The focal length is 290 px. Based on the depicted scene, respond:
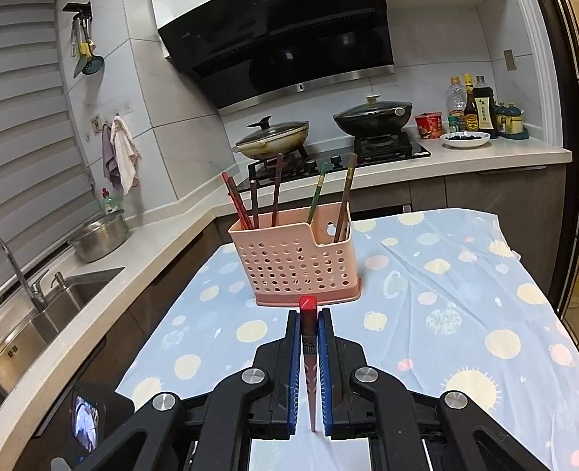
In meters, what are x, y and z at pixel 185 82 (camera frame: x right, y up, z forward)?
(-0.492, 0.708, 1.141)

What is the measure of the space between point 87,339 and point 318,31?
127.2cm

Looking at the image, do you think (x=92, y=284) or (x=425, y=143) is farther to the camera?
(x=425, y=143)

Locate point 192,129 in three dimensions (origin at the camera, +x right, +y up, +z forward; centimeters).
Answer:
(-43.7, 47.6, 118.6)

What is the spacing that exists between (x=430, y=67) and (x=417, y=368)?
1364 mm

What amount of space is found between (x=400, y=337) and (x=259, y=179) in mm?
932

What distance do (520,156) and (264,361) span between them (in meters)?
0.992

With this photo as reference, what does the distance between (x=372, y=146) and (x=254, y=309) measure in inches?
33.03

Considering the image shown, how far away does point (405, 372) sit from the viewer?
0.292 meters

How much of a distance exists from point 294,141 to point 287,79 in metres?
0.367

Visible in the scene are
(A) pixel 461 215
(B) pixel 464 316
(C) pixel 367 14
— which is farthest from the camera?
(C) pixel 367 14

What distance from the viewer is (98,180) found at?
109.4 cm

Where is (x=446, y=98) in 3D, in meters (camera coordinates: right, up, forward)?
(0.749, 0.678, 1.143)

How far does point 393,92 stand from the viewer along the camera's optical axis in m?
1.201

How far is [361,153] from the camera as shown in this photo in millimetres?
1058

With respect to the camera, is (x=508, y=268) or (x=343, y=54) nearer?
(x=508, y=268)

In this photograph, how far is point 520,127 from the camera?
0.830m

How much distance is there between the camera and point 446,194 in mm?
815

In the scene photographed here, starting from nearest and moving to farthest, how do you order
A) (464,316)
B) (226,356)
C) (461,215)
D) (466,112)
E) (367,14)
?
(464,316)
(226,356)
(461,215)
(367,14)
(466,112)

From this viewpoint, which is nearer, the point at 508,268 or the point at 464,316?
the point at 464,316

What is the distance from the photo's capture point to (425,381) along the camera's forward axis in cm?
27.0

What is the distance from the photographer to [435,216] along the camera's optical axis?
1.948 ft

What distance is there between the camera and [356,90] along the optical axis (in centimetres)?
123.9
